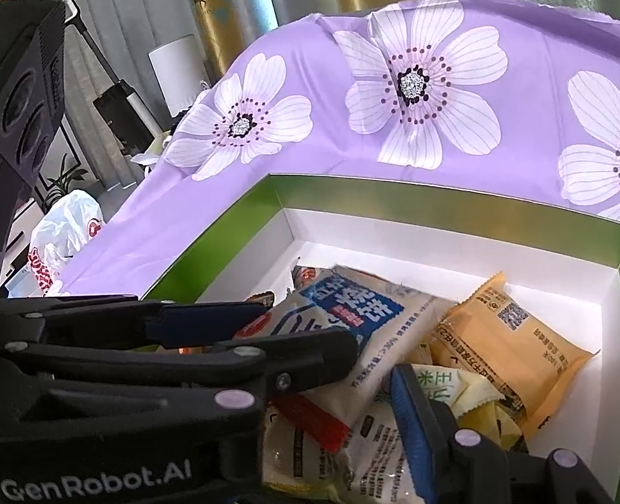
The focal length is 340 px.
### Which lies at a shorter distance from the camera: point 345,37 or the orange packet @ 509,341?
the orange packet @ 509,341

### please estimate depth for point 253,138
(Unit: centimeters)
51.1 cm

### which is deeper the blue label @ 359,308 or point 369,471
the blue label @ 359,308

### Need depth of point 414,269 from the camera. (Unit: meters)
0.239 m

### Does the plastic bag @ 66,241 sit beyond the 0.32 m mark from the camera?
yes

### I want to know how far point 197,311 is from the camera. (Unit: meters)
0.132 m

